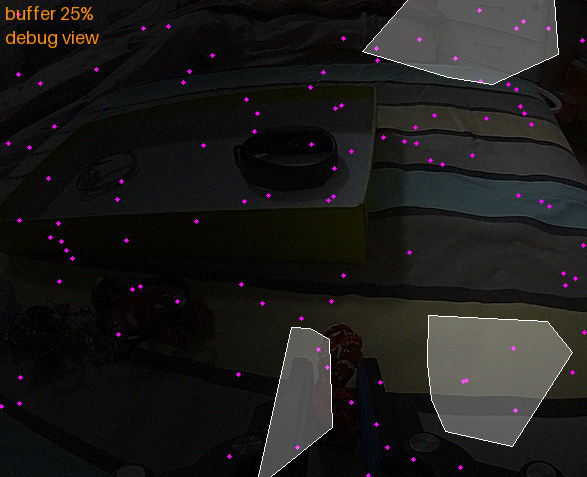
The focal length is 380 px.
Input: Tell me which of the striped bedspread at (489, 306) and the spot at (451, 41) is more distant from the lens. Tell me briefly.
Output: I'd go with the spot at (451, 41).
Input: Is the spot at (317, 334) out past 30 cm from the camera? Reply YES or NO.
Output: NO
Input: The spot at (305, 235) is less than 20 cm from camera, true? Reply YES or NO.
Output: YES
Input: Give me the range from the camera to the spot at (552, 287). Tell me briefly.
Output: Maybe 14.6 cm.
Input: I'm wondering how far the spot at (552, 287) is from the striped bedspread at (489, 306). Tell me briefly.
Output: Looks like 3.6 cm.
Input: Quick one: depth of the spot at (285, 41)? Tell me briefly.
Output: It's about 92.7 cm away.
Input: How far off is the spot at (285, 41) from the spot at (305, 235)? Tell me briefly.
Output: 92.3 cm or so.
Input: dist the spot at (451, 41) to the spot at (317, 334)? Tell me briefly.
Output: It's about 129.1 cm.
